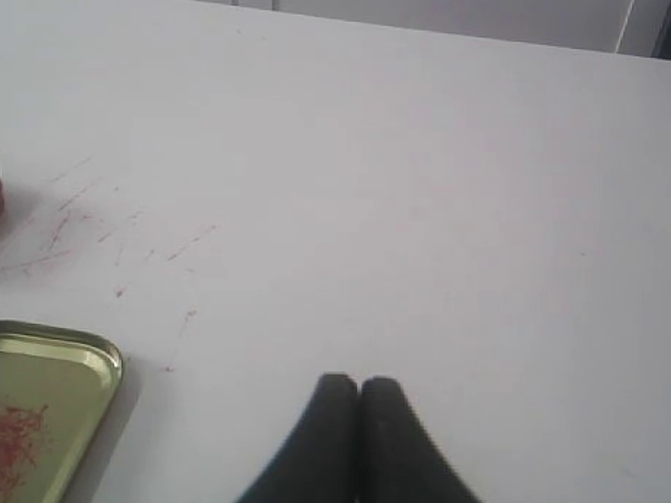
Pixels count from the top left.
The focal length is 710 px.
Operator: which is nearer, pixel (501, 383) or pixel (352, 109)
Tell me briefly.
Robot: Pixel (501, 383) is nearer.
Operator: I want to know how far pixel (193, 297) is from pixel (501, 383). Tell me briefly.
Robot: My estimate is 155 mm.
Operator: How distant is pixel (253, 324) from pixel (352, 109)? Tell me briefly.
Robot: Roughly 228 mm.
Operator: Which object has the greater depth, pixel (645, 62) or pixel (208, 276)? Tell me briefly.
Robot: I think pixel (645, 62).
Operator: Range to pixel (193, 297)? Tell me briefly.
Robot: Depth: 359 mm.
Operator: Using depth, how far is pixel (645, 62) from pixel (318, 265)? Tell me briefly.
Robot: Somewhere around 403 mm.
